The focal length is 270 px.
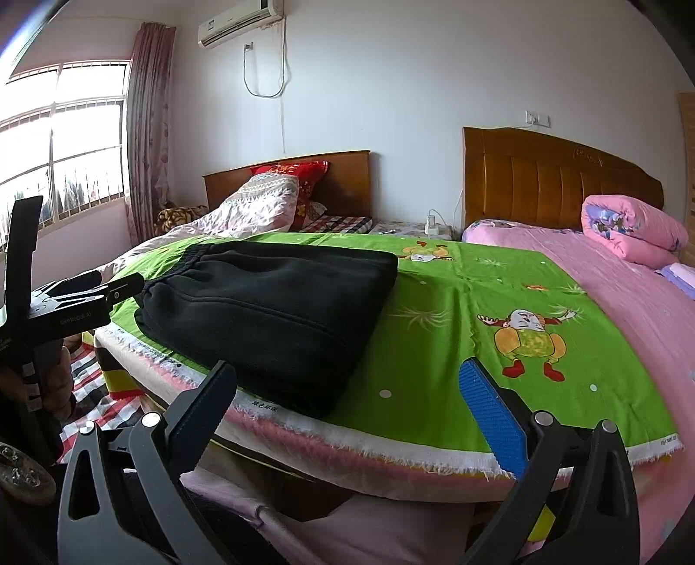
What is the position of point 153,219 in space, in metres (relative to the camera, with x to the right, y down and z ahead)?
(-1.724, -0.606, 1.850)

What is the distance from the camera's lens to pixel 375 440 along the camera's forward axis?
17.1 centimetres

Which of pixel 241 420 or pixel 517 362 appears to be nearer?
pixel 241 420

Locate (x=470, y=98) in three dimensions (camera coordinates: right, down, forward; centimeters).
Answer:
(76.5, -120.2, 125.5)

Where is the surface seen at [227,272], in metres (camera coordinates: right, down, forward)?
(-0.158, -0.020, 0.324)

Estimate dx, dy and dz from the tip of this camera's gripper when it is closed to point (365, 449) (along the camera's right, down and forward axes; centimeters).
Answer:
(1.1, 7.7, 3.6)

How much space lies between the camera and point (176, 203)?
86.96 inches

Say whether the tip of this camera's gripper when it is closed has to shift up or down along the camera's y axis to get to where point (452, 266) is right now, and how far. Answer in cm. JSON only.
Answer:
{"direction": "up", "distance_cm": 7.6}

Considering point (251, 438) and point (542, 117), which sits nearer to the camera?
point (251, 438)

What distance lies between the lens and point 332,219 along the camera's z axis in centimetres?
172.1

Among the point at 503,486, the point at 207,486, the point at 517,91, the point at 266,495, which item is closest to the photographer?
the point at 503,486

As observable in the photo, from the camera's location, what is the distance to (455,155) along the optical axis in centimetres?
146.0

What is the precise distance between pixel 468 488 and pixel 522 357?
6.14 inches

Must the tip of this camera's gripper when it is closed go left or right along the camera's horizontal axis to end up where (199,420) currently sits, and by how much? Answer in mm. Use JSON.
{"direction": "left", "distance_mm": 52}

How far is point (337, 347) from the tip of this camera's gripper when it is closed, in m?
0.074

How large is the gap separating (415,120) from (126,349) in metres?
1.795

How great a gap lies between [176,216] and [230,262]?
1.982 meters

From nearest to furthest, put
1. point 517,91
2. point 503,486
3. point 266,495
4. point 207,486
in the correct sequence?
point 503,486, point 207,486, point 266,495, point 517,91

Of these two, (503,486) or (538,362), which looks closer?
(503,486)

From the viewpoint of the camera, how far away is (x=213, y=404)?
0.083 metres

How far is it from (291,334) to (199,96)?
2640mm

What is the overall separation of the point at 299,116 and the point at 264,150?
0.383 m

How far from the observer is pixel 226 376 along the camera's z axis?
0.320 feet

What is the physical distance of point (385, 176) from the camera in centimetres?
165.6

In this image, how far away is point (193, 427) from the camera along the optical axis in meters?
0.068

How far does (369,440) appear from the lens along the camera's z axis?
17.2 cm

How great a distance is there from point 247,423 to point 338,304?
0.140 metres
